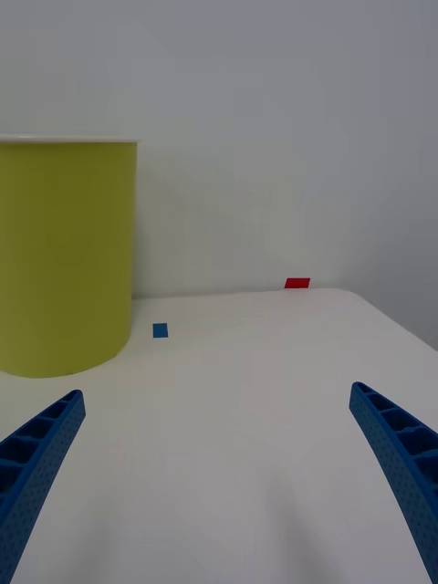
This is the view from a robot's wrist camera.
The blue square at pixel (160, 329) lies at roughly 465 mm from the camera.
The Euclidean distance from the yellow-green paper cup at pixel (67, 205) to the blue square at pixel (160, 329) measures 213 mm.
